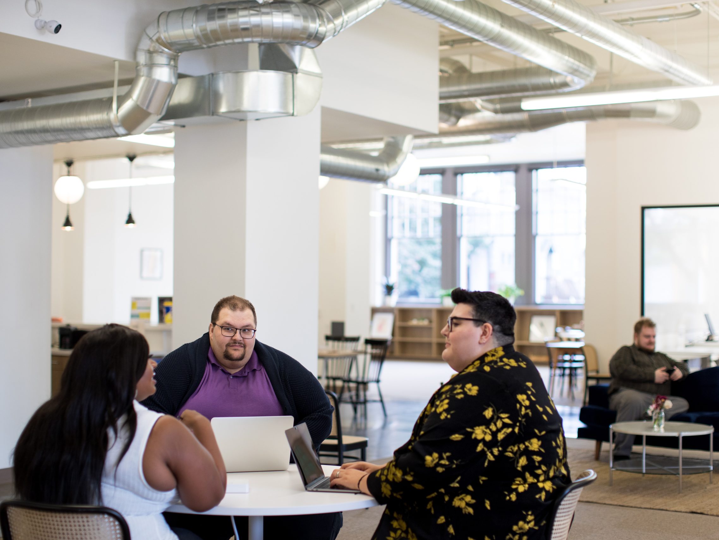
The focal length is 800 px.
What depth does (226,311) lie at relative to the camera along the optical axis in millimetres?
3453

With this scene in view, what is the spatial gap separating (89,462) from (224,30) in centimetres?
307

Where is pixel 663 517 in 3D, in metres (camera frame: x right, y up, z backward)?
(2.04, -1.66, -5.40)

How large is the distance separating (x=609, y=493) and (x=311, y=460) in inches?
153

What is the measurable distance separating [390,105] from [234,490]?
5.06m

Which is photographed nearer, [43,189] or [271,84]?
[271,84]

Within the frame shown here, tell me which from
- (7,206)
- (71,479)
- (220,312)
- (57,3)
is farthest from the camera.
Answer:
(7,206)

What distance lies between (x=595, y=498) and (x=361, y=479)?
3.76m

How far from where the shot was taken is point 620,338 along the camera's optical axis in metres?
9.97

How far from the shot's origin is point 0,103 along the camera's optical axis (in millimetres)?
6569

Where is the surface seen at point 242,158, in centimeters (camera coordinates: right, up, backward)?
(-83, 79, -569)

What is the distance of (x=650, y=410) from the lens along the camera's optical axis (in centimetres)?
647

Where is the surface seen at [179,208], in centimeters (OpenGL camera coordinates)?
(-135, 46, -601)

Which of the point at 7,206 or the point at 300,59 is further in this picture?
the point at 7,206

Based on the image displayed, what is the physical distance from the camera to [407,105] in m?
7.44

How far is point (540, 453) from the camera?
2.61 m

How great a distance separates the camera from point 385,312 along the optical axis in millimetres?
18130

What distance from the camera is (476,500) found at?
256 centimetres

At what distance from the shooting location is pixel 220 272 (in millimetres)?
5739

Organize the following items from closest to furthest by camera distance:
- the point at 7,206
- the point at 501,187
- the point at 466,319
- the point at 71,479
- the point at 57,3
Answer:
the point at 71,479 → the point at 466,319 → the point at 57,3 → the point at 7,206 → the point at 501,187

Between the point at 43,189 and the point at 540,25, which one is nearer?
the point at 43,189

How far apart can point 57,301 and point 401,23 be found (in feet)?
26.9

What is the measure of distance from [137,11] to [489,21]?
2.78 m
